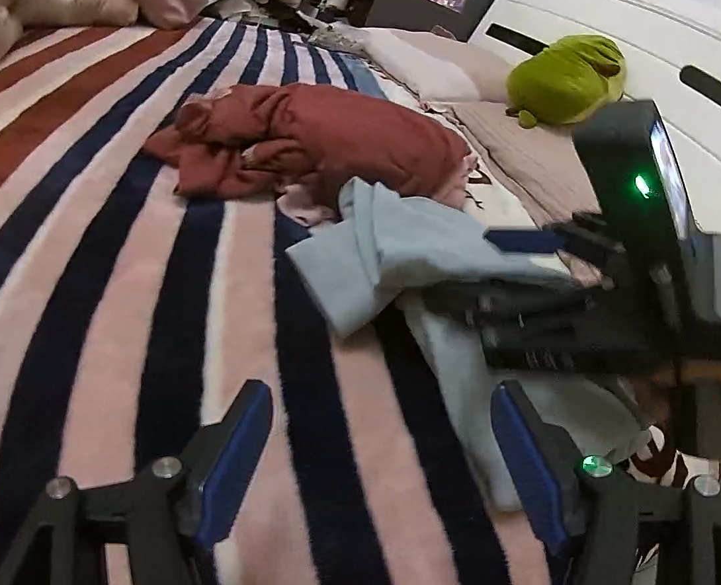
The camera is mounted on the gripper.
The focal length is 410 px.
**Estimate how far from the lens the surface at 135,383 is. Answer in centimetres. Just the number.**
14.6

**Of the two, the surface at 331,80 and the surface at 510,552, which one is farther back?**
surface at 331,80

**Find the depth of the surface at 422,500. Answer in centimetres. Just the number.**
15.2

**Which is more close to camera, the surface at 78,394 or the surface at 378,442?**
surface at 78,394

